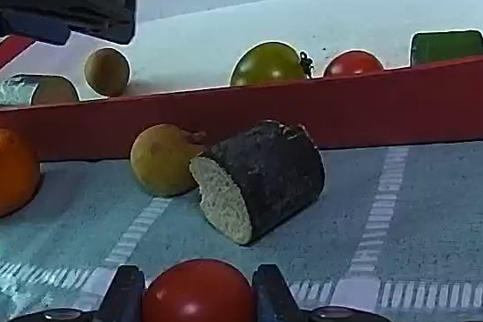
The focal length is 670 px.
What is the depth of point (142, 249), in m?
0.238
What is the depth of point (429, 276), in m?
0.181
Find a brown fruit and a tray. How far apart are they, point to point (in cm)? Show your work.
Brown fruit: pixel (164, 159), depth ≈ 25.7 cm
Tray: pixel (383, 110), depth ≈ 23.9 cm
Offset across the image ≈ 8.3 cm
Depth offset = 25.7 - 23.9 = 1.8 cm
Distance = √(offset across the image² + depth offset²) = √(8.3² + 1.8²) = 8.5 cm
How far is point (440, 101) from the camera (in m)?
0.228
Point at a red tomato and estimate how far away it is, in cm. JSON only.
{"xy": [197, 312], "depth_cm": 12.1}
